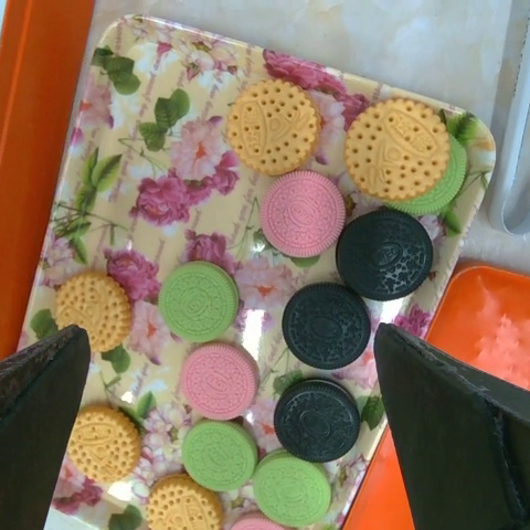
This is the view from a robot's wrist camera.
Q: Suppose each object is pasted where the other one was. Is the orange cookie at 398,137 now to the left or right of the green cookie at 200,289?
A: left
Q: To move the view from the orange cookie at 398,137 over to the green cookie at 200,289, should the camera pan right or left?
A: left
Q: With pixel rows counted downward from the top edge, which has the smaller row number, the green cookie at 200,289 or the orange cookie at 398,137?
A: the orange cookie
